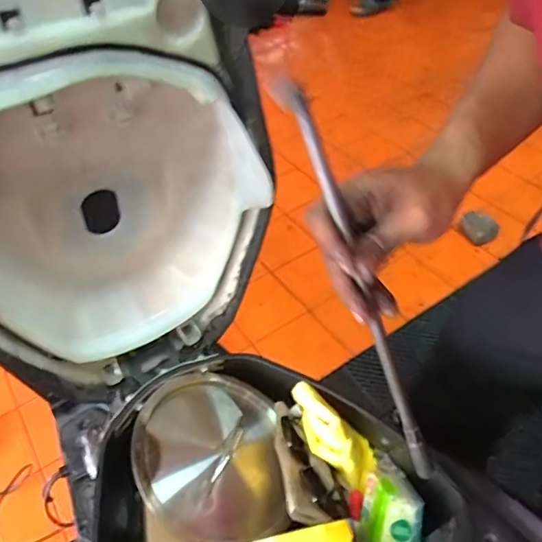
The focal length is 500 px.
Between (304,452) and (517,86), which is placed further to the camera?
(304,452)

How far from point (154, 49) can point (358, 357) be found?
109.2cm

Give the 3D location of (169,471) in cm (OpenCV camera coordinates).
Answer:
(-11.0, 21.8, 54.7)

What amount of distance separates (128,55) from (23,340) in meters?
0.293

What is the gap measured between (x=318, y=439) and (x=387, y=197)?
0.323 metres

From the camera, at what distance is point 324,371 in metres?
1.444

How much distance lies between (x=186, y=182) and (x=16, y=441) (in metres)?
1.020

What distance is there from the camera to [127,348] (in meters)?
0.611

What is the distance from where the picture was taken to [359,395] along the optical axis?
1309 millimetres

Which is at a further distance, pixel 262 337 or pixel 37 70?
pixel 262 337

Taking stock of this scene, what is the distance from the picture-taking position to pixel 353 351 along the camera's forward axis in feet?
4.845

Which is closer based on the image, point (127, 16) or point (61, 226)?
point (127, 16)

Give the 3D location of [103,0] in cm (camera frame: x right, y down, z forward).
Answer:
(-12.4, -20.0, 37.1)

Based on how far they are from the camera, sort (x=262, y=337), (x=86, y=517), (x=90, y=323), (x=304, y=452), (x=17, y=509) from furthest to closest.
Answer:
(x=262, y=337)
(x=17, y=509)
(x=86, y=517)
(x=90, y=323)
(x=304, y=452)

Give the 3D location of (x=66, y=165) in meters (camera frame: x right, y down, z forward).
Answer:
(-0.187, -0.096, 0.461)

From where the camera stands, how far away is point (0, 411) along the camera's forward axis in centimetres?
131.2

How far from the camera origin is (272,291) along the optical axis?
142.4 centimetres

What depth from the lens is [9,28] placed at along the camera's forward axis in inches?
13.96

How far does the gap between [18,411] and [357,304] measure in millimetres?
1258

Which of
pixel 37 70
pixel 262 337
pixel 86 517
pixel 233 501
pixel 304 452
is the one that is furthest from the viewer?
pixel 262 337

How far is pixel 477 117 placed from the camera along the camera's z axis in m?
0.387

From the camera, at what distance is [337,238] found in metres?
0.325

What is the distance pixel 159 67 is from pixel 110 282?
0.280m
